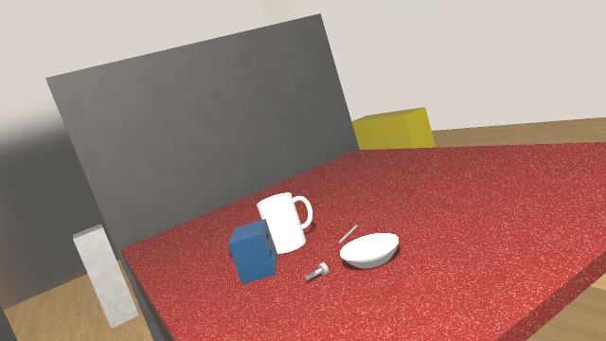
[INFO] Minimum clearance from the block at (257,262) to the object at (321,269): 9 centimeters
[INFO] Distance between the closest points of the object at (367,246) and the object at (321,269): 3 centimeters
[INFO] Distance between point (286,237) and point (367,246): 18 centimeters
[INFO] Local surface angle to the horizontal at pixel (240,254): 90 deg
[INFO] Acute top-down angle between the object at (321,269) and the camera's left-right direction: 30 deg
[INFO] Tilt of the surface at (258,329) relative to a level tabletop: 0 deg
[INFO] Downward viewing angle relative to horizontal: 11 deg
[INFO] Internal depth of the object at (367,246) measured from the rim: 2 centimeters
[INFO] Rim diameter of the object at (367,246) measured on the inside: 10 centimeters
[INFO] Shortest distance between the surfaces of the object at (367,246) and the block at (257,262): 13 centimeters
